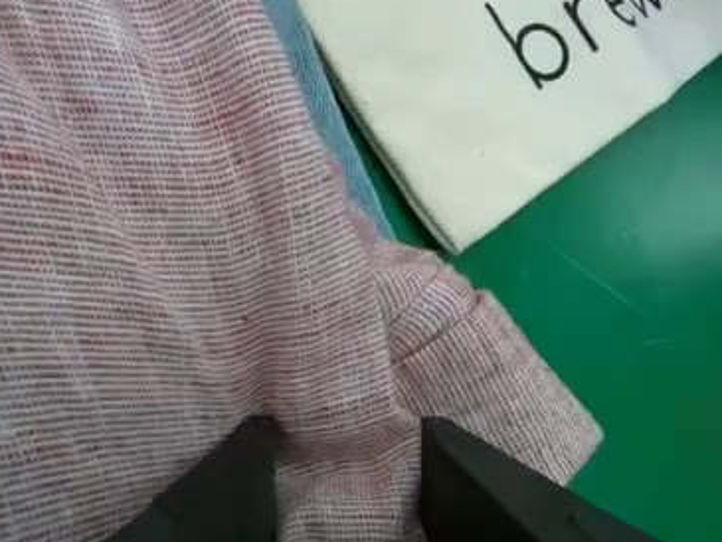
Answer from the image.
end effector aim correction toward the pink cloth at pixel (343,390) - left: 0.1 in / up: 0.4 in
